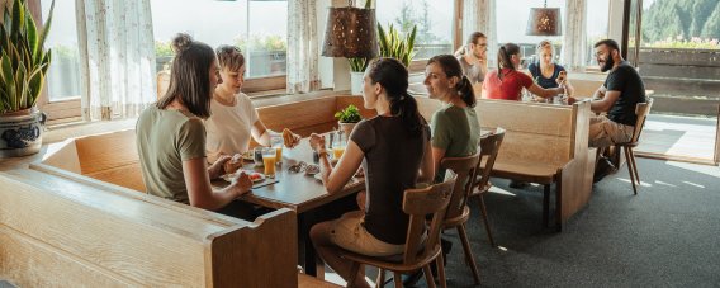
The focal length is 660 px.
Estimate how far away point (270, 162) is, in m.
3.045
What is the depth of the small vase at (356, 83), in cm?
571.9
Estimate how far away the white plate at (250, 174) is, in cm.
295.6
